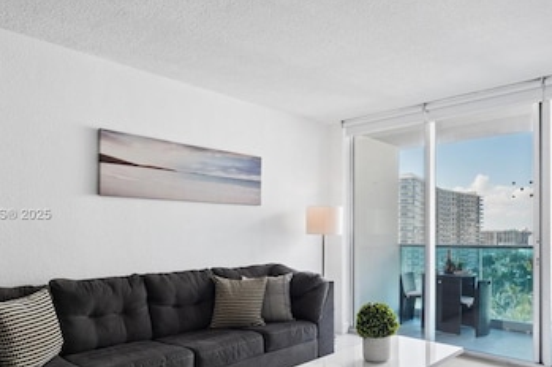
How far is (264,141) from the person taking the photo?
4.58 m

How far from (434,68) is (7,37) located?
9.73 feet

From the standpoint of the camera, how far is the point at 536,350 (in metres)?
3.23

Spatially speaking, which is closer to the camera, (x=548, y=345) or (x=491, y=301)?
(x=548, y=345)

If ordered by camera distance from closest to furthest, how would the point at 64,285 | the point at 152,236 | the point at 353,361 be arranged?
the point at 353,361, the point at 64,285, the point at 152,236

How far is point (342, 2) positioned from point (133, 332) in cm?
258

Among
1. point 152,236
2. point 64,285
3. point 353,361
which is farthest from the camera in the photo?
point 152,236

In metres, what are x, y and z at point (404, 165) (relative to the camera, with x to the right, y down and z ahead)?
(1.46, -0.20, 4.61)

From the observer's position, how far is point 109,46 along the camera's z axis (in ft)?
11.0

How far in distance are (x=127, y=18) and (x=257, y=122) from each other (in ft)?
5.96

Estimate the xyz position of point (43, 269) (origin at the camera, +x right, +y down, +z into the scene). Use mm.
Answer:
(-1536, 606, 3207)

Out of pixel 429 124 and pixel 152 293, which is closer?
pixel 152 293

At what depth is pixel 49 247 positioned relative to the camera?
326 centimetres

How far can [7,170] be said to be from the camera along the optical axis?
123 inches

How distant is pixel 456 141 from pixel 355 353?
2.52 metres

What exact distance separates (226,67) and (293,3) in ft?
3.76

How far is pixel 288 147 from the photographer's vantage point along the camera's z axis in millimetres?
4806

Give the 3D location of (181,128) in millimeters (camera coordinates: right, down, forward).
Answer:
(-777, -459, 3971)

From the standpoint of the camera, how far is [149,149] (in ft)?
12.3

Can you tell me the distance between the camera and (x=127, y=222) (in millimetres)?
3623

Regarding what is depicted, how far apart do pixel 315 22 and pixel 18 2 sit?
1.68 m

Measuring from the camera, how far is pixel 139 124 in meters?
3.75
